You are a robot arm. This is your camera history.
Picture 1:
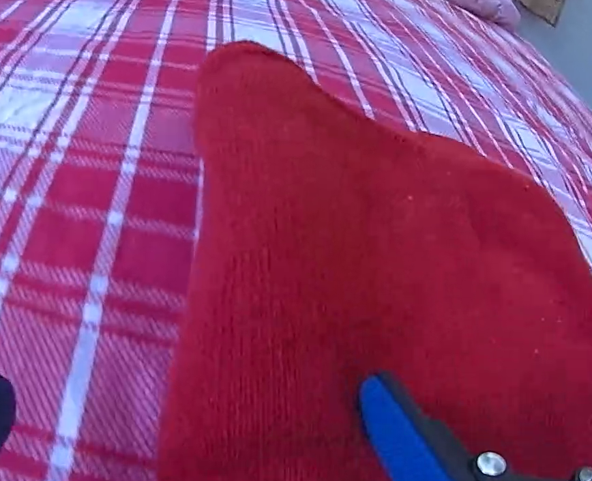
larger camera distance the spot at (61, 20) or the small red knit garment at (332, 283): the spot at (61, 20)
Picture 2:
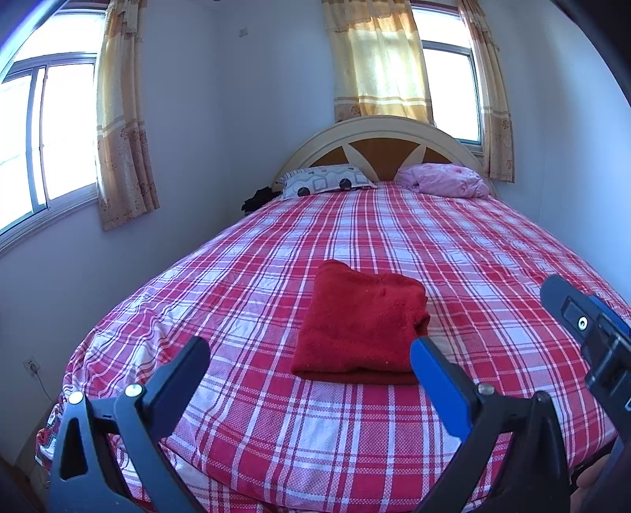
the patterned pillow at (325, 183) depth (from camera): 1.428 m
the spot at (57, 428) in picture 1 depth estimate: 0.110 m
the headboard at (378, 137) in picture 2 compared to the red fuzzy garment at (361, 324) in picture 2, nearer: the red fuzzy garment
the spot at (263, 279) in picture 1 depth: 0.122 m
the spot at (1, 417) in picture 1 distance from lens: 0.079 m
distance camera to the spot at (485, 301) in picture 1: 0.154 m
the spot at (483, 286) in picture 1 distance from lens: 0.159 m
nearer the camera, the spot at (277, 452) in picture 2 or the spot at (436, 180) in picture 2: the spot at (277, 452) in picture 2
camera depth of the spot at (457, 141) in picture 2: 1.408 m
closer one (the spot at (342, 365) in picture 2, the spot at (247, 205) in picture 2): the spot at (342, 365) in picture 2
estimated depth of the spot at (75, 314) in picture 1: 0.140 m
